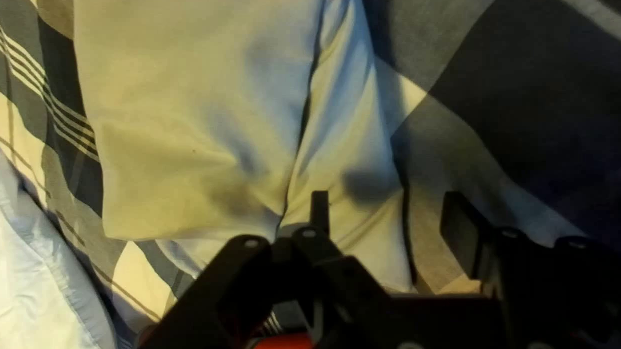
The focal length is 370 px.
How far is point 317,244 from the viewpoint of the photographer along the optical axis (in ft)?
0.389

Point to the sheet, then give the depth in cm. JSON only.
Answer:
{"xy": [193, 109], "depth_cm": 17.7}

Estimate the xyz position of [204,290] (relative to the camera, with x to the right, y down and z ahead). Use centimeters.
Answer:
(-2.8, 3.0, 9.6)

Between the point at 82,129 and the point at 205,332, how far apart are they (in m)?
0.349

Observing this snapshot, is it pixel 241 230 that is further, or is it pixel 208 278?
pixel 241 230

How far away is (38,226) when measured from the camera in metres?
0.480

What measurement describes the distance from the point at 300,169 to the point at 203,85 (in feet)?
0.203

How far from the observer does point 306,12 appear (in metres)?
0.145

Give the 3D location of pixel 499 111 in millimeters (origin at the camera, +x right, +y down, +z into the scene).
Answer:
(76, -25, 147)

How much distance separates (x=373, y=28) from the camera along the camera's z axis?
169mm

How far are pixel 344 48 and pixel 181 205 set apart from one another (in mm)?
118

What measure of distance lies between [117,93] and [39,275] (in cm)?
38.7

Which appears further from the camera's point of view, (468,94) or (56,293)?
(56,293)

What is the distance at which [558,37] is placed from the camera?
4.96 inches

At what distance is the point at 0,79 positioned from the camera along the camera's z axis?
1.443 feet

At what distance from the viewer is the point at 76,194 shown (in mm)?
400

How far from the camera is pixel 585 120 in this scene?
129 millimetres

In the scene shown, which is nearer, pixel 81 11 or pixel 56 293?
pixel 81 11
